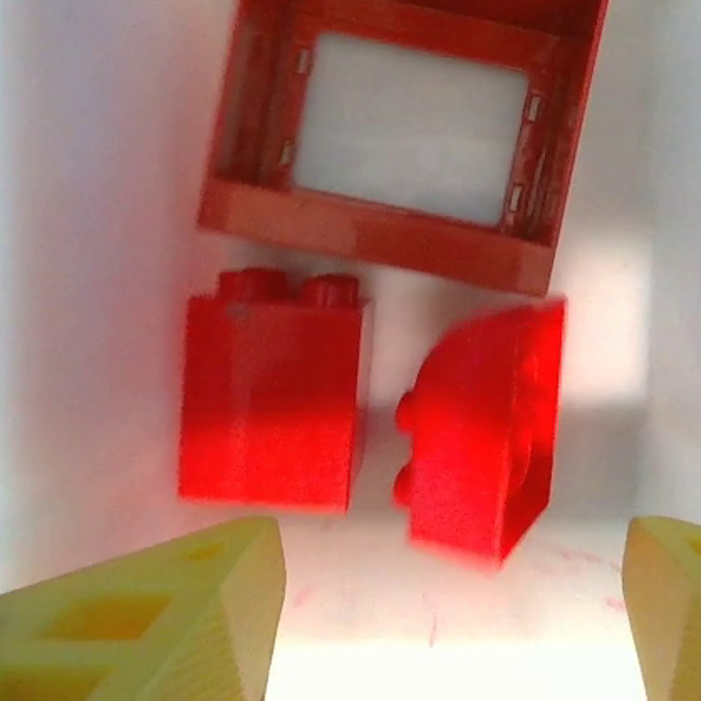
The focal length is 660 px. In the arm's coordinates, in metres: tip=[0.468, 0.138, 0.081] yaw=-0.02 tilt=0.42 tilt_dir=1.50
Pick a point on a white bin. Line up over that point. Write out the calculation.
White bin: pixel (41, 148)
Going straight down, the gripper lands at: (449, 485)
Gap right in the picture ≈ -0.051 m
Gap up in the picture ≈ 0.056 m
Picture right, in the arm's axes = (cos(yaw), sin(yaw)) = (cos(-0.02), sin(-0.02)) = (1.000, -0.020)
Picture up, in the arm's axes = (-sin(yaw), cos(yaw)) = (0.020, 1.000)
Move = gap right × picture right + gap up × picture up = -0.051 × (1.000, -0.020) + 0.056 × (0.020, 1.000) = (-0.050, 0.057) m
Goal = tip + move = (0.468, 0.138) + (-0.050, 0.057) = (0.418, 0.195) m
Distance to move = √((-0.050)² + 0.057²) = 0.076 m
Lined up before the move (within 0.02 m)? 0.076 ≥ 0.02, so no
